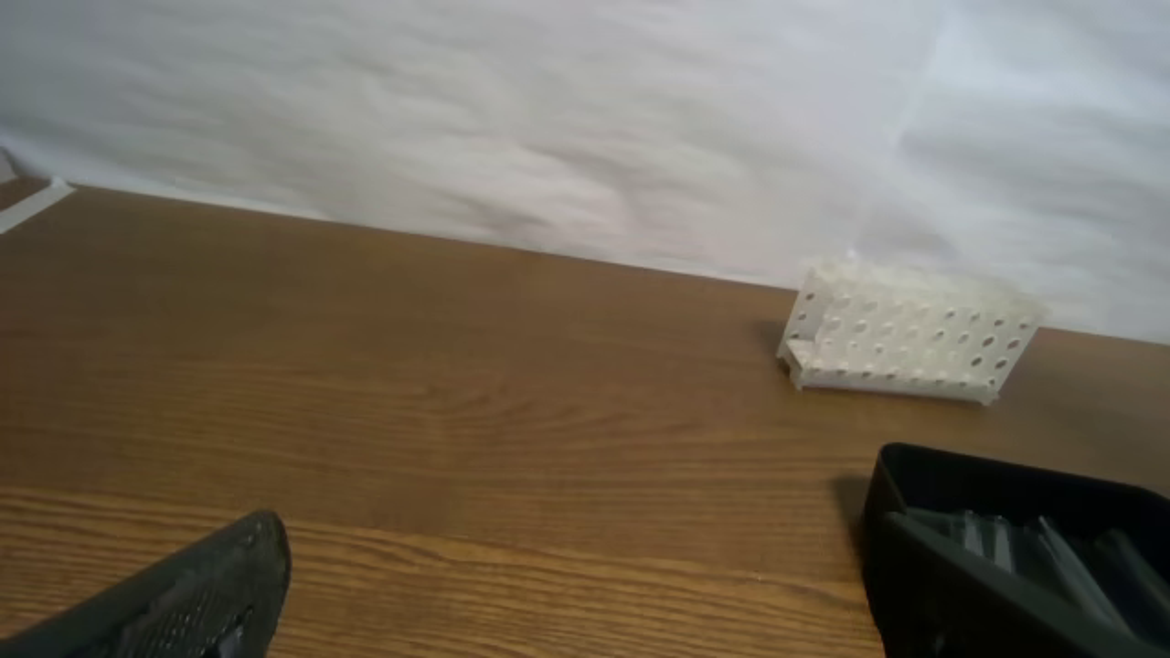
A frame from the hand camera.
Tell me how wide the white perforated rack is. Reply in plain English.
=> Roughly 10cm.
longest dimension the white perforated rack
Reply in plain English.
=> Roughly 18cm.
